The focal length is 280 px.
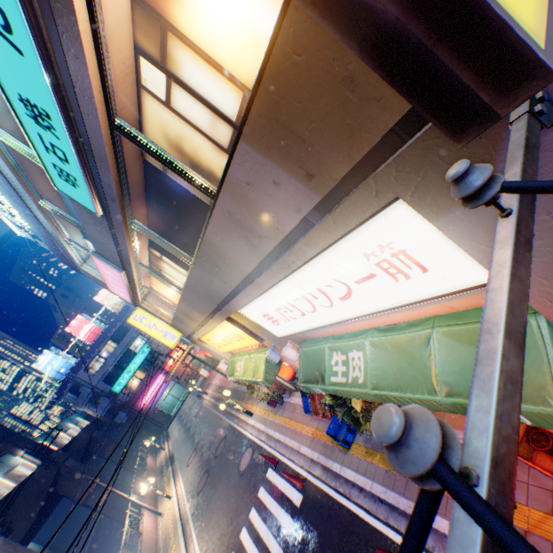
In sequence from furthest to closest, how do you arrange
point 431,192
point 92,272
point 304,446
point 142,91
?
point 92,272, point 304,446, point 142,91, point 431,192

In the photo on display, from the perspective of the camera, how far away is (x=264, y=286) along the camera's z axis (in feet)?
16.3

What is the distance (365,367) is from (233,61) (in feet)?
15.0

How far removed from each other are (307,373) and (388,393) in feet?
8.99

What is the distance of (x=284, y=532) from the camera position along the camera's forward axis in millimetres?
9265

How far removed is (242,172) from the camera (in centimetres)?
294

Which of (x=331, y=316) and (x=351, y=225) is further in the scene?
(x=331, y=316)

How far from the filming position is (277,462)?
1199 cm

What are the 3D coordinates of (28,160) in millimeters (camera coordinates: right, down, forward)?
(-5832, -2739, 6690)

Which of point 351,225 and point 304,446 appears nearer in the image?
point 351,225

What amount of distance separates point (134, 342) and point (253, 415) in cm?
3526

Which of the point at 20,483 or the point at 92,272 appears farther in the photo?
the point at 20,483

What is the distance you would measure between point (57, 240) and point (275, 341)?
8.68 meters

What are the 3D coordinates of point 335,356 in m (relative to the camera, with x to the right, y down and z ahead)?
(1.18, 1.61, 5.74)

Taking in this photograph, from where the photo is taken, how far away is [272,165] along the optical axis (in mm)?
2681

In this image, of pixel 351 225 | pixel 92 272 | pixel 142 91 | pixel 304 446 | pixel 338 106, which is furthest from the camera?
pixel 92 272

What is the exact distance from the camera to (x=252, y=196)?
318 centimetres

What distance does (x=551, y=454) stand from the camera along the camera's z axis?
470cm

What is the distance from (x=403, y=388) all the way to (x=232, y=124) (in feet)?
13.5

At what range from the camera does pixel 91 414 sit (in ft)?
152

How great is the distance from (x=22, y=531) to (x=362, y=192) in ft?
111

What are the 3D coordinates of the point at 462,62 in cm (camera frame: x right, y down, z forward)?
(57, -66, 87)

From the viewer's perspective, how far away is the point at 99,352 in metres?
42.7
